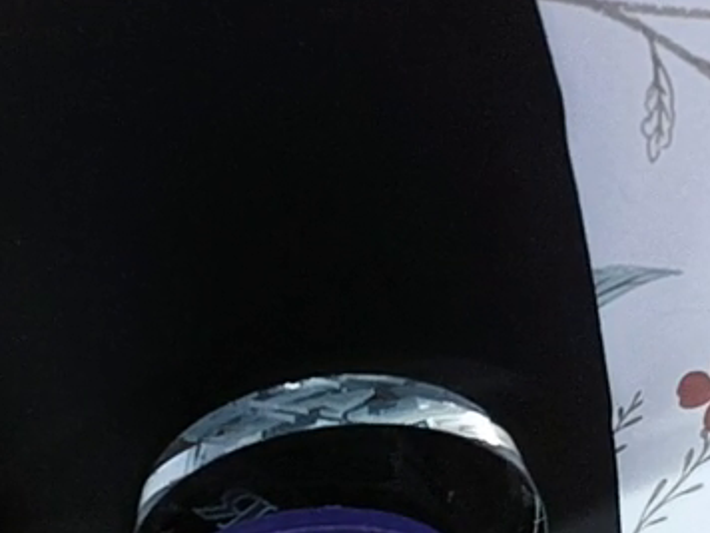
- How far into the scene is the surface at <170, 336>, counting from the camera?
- About 7.8 cm.
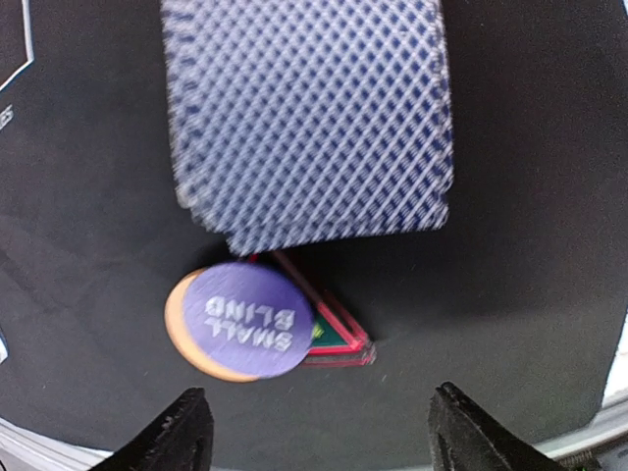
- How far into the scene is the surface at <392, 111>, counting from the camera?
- About 7.3 cm.
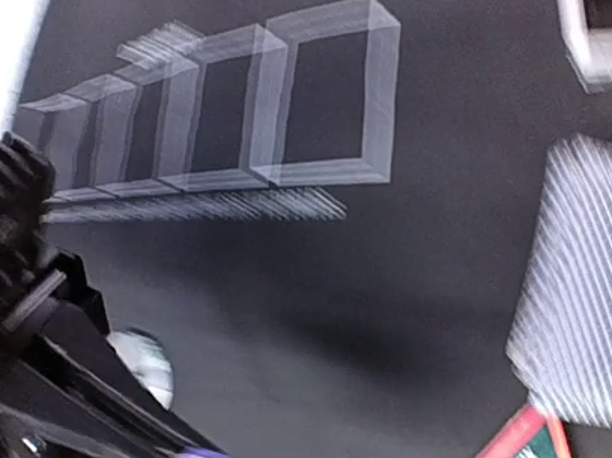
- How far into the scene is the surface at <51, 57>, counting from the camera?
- About 46.0 cm.
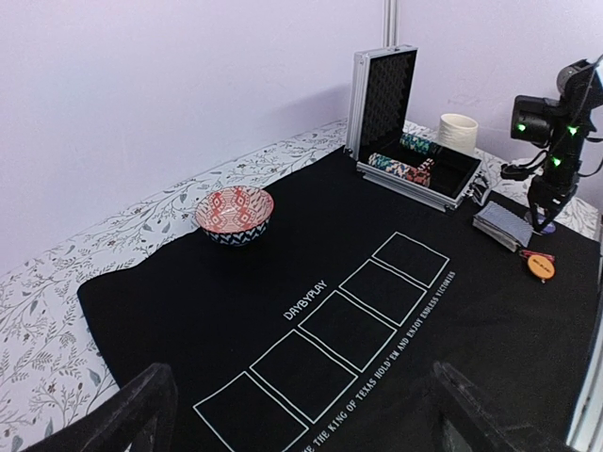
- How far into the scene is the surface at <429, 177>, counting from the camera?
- About 55.0 cm.
